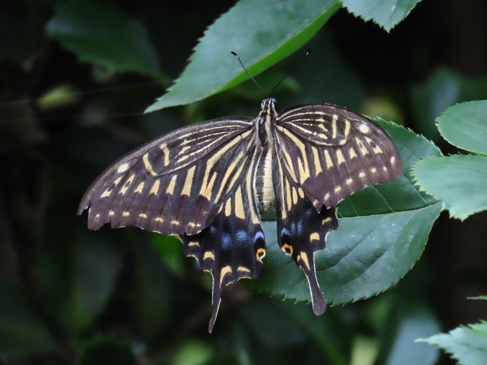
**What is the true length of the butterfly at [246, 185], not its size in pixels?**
Around 8.3 cm, longest side.

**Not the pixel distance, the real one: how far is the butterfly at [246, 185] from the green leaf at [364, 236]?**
Somewhere around 3.8 cm.

